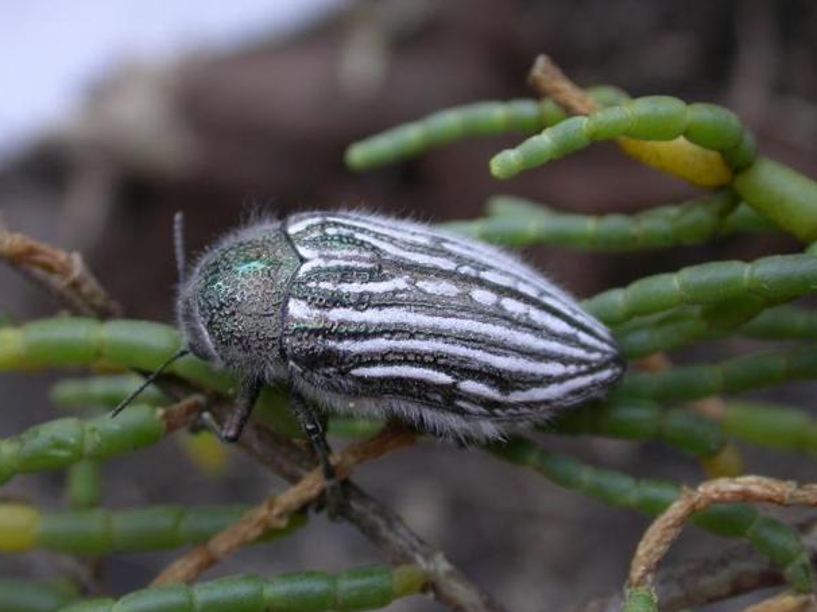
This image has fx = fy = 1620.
Q1. Quick question, how long is the beetle at x=390, y=328 (centimeters)? Reply in plain English.
A1. The actual length of the beetle at x=390, y=328 is close to 2.4 cm.

Q2. camera to the beetle at x=390, y=328 distance pls
[centimeters] Reply in plain English.
A2. The depth of the beetle at x=390, y=328 is 8.7 cm.

